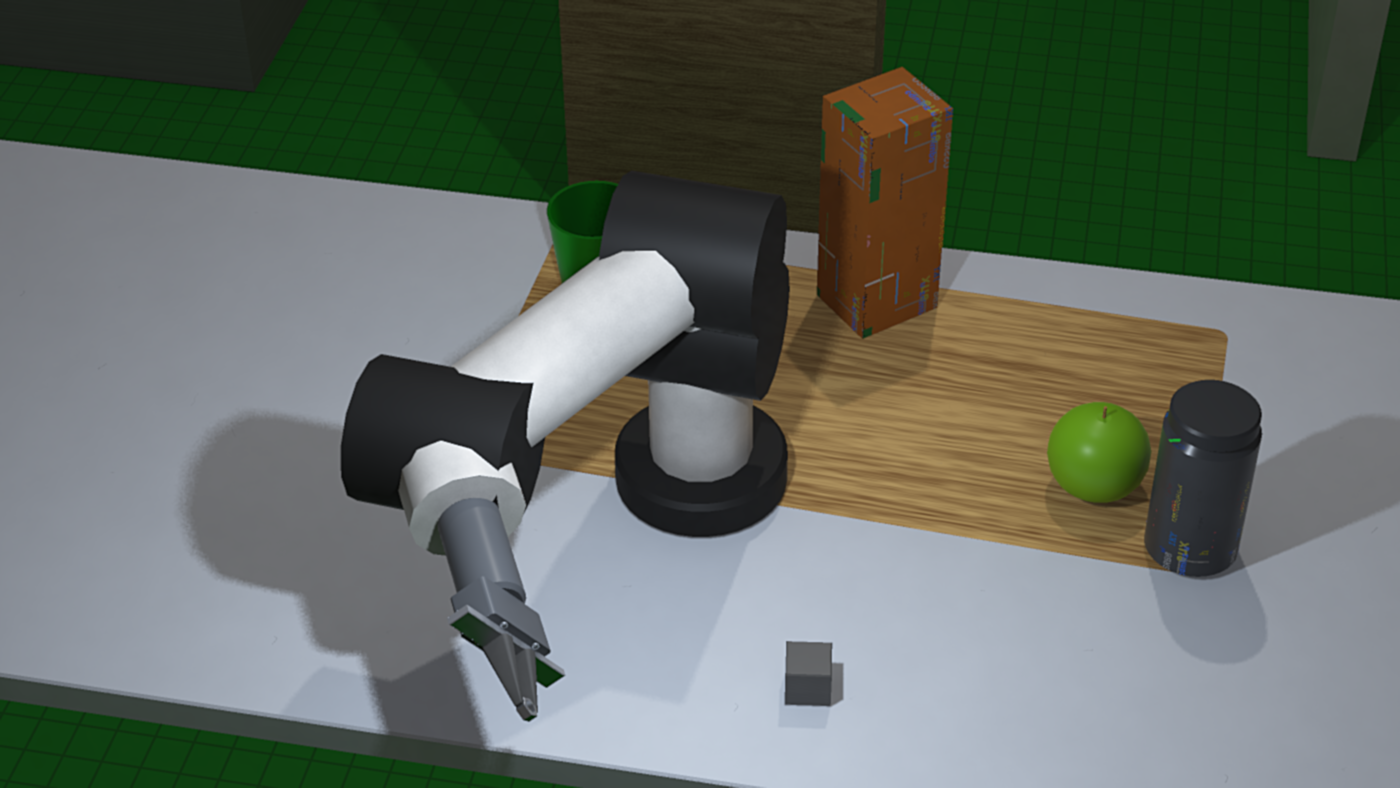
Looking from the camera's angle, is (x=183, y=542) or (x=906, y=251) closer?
(x=183, y=542)

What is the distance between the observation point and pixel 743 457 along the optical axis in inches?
71.42

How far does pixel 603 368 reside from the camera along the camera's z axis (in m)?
1.630

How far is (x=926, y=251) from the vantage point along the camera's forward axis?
6.438 feet

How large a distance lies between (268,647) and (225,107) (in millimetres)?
2283

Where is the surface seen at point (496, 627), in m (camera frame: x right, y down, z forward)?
(-0.127, 0.145, 1.481)

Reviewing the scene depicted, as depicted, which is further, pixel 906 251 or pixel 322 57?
pixel 322 57

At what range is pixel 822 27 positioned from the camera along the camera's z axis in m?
3.325

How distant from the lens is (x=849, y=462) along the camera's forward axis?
6.144 ft

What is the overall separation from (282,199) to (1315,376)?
913mm

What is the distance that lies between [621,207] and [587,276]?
0.056 m

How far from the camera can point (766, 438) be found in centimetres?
184.3

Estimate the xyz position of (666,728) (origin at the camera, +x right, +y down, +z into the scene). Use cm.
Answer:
(-2.4, 23.5, 167.1)

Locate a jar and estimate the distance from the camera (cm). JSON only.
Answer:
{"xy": [1203, 478], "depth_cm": 170.4}

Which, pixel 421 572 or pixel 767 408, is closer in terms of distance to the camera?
pixel 421 572

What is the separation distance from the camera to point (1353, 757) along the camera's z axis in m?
1.647

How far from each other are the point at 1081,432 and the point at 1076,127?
6.856ft

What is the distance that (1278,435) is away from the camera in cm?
189.3

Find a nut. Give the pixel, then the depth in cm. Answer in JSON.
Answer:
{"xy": [527, 710], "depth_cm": 145.9}
